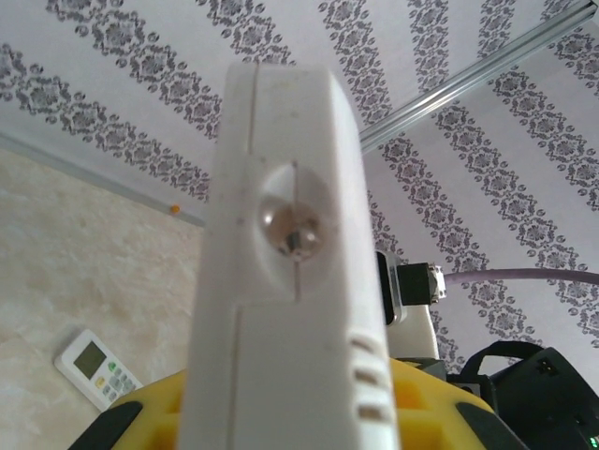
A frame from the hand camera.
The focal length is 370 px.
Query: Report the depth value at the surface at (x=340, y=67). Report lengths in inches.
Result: Around 25.7 inches.
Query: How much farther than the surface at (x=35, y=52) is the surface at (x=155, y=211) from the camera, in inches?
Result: Around 11.5 inches.
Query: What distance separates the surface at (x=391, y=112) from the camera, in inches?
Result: Around 32.9 inches.
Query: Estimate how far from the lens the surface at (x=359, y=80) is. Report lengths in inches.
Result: Around 27.6 inches.
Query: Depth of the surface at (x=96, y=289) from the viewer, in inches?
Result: Around 19.2 inches.
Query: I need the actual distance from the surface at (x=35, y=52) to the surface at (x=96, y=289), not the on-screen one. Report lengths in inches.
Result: Around 11.7 inches.
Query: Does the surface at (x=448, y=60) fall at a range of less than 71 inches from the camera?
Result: Yes.
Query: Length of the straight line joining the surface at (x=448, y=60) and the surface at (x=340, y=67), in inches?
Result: Around 10.2 inches.
